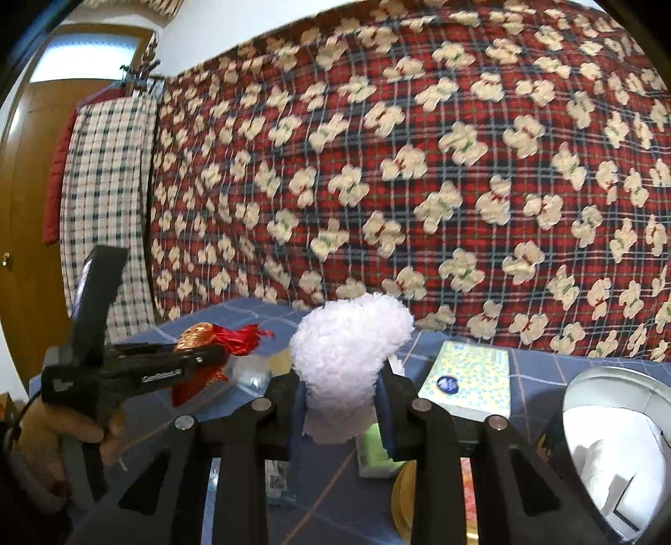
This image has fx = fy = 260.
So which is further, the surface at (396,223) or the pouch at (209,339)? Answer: The surface at (396,223)
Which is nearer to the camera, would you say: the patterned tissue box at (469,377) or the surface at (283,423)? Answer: The surface at (283,423)
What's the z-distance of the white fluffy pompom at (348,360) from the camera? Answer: About 0.103 meters
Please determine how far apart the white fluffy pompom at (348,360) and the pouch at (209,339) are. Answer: About 0.182 meters
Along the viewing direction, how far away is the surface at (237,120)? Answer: About 0.503 meters
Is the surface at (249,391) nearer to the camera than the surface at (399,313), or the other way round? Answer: The surface at (399,313)
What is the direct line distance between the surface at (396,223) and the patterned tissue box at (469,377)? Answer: About 0.274 meters
